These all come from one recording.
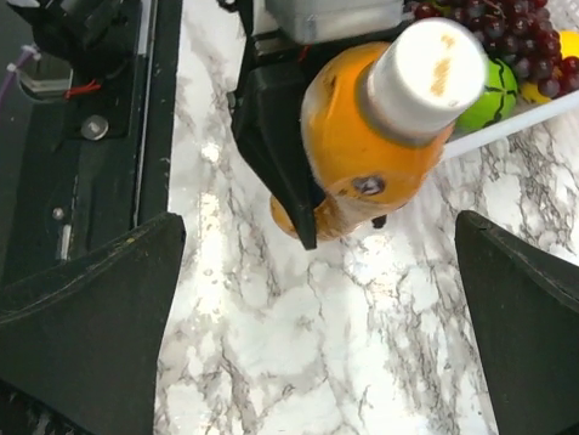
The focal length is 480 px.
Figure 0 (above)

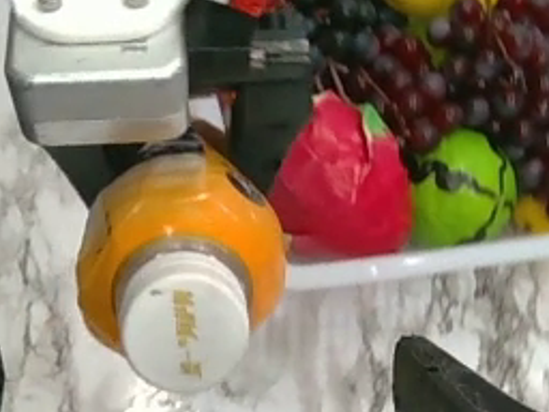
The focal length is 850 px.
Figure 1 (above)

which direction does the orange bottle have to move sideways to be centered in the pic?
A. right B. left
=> A.
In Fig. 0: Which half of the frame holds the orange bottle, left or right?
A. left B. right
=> B.
